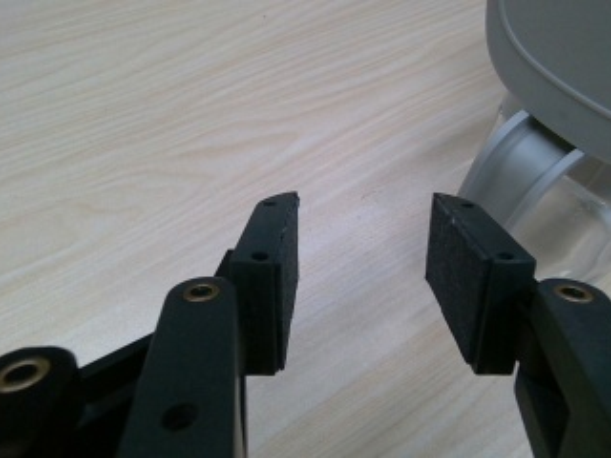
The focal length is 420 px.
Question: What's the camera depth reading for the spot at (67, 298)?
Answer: Approximately 18.9 cm.

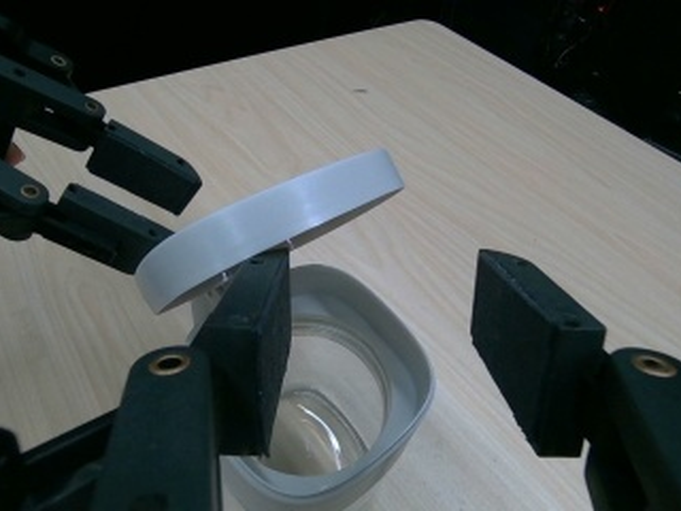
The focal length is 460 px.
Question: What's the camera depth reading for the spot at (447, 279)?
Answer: Approximately 32.1 cm.

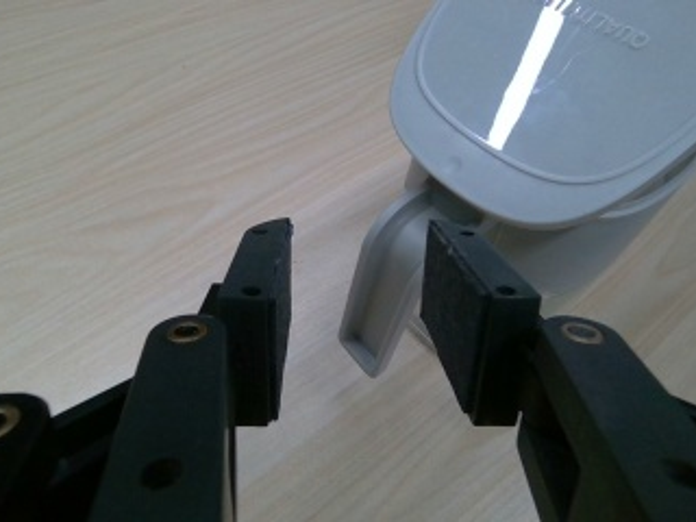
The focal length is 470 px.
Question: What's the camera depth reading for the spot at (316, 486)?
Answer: Approximately 17.6 cm.

